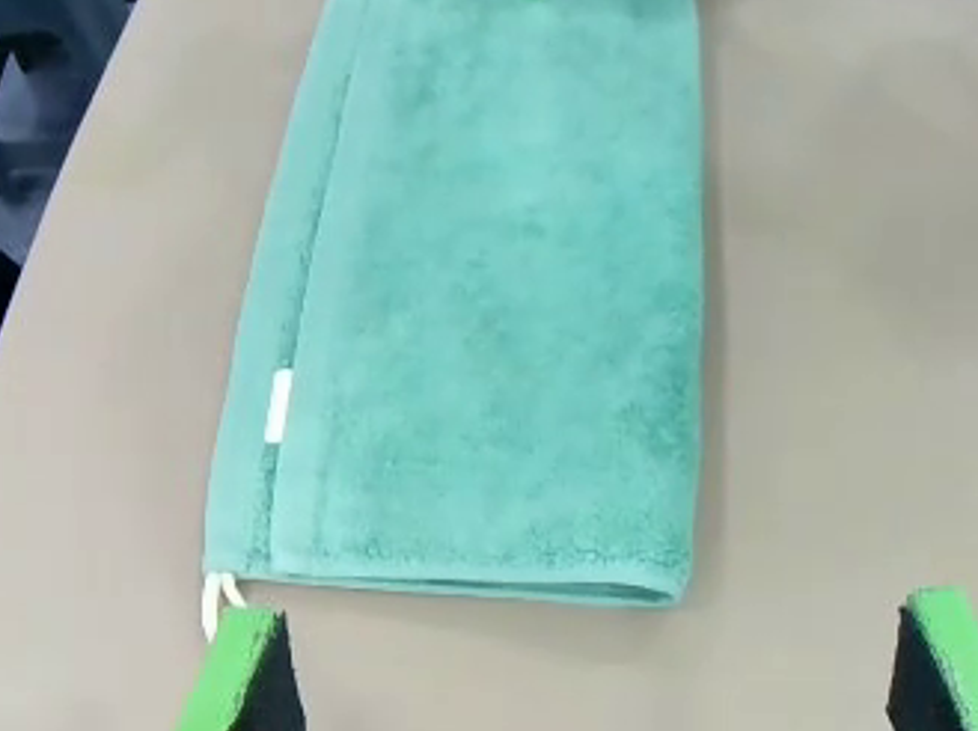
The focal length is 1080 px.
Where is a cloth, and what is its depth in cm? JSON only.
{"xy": [474, 304], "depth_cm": 43.3}
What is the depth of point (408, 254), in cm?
44.2
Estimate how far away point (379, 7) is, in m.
0.511
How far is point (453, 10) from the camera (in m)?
0.513
